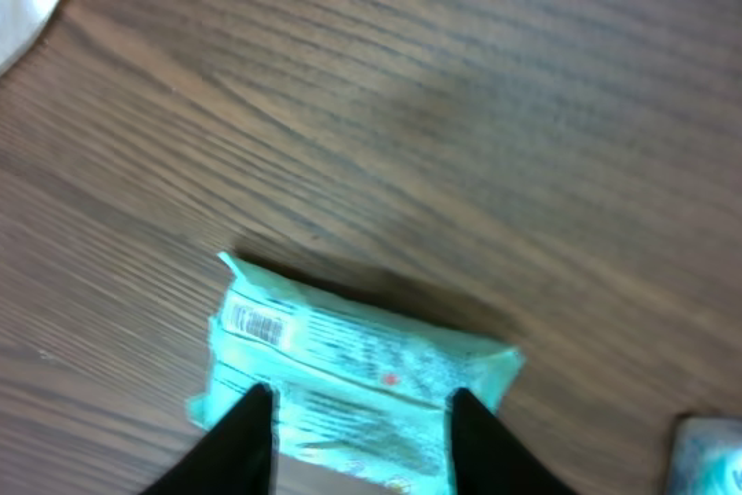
How far does the TCP still need to travel forward to reach the level of the packet located at x=364, y=369 (centimeters)? Roughly is fine. 7 cm
how far the barcode from gripper fingers
(in centimeters) Roughly is fine. 9 cm
